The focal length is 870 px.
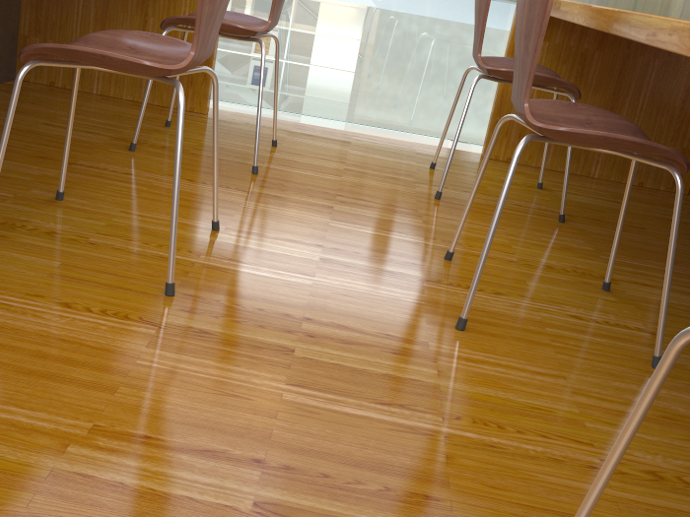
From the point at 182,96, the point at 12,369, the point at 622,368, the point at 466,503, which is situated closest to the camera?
the point at 466,503

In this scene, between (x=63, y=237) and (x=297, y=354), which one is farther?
(x=63, y=237)

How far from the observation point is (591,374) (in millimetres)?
1563

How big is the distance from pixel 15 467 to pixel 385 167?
6.52ft

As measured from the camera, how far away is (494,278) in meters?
1.97

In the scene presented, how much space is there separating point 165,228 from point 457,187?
3.81 ft

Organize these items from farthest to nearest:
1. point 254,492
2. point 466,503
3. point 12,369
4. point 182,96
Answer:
1. point 182,96
2. point 12,369
3. point 466,503
4. point 254,492

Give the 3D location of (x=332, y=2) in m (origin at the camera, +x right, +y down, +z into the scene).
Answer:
(-0.04, -0.93, 3.15)

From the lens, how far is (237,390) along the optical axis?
1262 mm

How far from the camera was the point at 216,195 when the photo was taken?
1.88m

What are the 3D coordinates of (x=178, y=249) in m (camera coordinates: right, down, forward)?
(-0.34, -0.02, 1.77)

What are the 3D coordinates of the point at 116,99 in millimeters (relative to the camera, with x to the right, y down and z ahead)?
(-830, -578, 3117)

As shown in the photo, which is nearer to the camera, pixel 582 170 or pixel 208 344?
pixel 208 344

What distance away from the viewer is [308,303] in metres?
1.62

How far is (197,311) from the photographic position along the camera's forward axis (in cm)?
150

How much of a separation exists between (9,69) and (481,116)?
1.75m

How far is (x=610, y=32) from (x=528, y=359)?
696 millimetres

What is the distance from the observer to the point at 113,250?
66.6 inches

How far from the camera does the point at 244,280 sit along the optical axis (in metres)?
1.68

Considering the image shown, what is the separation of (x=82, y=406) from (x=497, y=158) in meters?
2.41

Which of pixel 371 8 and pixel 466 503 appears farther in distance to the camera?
pixel 371 8

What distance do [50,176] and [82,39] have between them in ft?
1.54

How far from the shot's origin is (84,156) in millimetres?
2311
